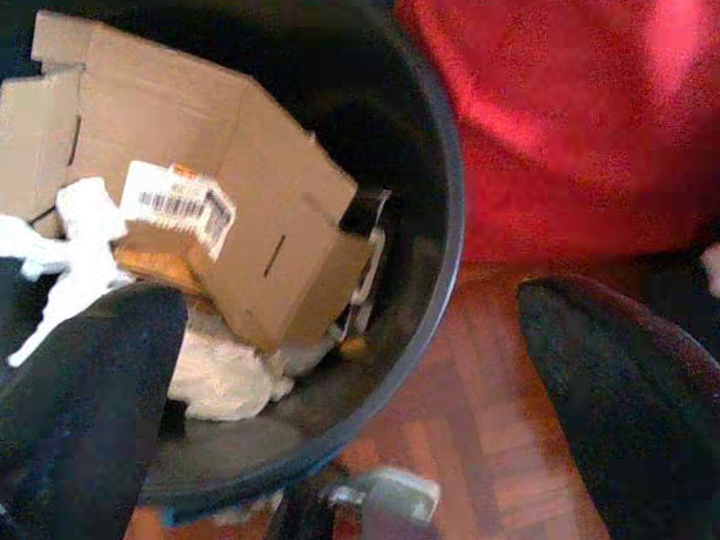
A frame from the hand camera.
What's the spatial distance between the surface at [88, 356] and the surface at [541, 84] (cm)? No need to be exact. I'd say 27 centimeters.
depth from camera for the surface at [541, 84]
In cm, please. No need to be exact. About 27 centimeters from the camera.
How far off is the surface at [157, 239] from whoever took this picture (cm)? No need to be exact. About 41 centimeters from the camera.
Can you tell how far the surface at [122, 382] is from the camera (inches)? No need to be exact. Looks like 3 inches.
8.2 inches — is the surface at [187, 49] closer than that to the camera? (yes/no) no
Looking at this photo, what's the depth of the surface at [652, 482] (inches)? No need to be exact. Roughly 3 inches from the viewpoint.
